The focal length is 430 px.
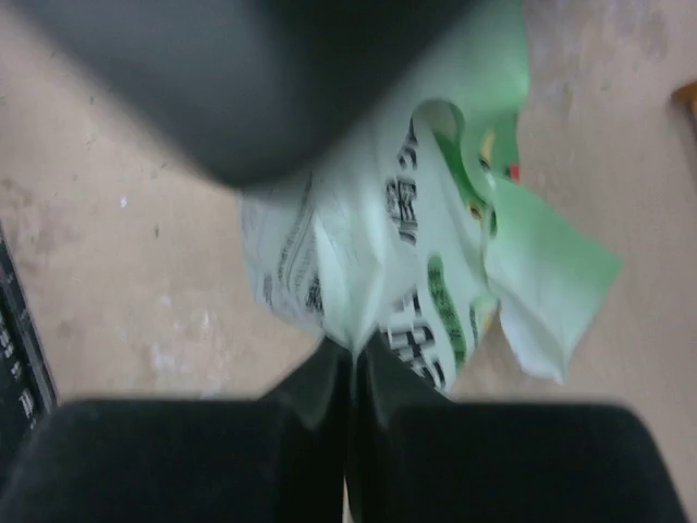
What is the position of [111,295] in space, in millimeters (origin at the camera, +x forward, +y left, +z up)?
(326, 188, -22)

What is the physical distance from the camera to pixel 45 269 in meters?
0.326

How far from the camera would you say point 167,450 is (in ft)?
0.106

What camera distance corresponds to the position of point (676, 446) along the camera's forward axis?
328 millimetres

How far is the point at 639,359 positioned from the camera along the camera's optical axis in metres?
0.325

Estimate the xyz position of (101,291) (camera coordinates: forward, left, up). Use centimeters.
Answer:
(32.6, 19.5, -1.9)

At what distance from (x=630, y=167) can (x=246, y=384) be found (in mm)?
334

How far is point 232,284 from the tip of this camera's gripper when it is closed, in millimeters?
198

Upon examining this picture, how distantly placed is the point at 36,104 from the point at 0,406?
23.4 centimetres

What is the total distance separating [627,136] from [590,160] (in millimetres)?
33

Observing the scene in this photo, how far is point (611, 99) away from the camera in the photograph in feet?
1.036

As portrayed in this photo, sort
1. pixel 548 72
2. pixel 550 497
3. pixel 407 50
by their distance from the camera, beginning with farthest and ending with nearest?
pixel 548 72 > pixel 407 50 > pixel 550 497

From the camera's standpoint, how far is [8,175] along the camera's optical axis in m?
0.323

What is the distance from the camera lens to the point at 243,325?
326 millimetres

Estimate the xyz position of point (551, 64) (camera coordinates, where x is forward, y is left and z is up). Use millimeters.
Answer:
(315, -146, 150)

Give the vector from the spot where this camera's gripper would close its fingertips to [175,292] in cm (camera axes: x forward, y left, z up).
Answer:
(17.6, 13.6, -0.4)

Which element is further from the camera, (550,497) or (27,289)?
(27,289)

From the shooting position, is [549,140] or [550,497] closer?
[550,497]

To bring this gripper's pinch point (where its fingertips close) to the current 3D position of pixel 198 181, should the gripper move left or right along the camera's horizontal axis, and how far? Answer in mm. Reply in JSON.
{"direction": "left", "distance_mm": 117}

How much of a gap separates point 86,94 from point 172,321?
0.184m

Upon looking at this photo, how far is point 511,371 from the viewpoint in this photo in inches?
12.85

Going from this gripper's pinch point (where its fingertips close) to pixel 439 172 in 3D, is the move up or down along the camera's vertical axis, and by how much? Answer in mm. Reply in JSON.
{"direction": "up", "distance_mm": 47}

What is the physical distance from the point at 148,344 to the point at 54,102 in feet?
0.644

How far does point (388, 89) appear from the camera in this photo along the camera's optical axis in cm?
13.6

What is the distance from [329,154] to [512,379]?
0.856ft

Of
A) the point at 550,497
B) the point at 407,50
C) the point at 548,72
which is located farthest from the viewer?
the point at 548,72
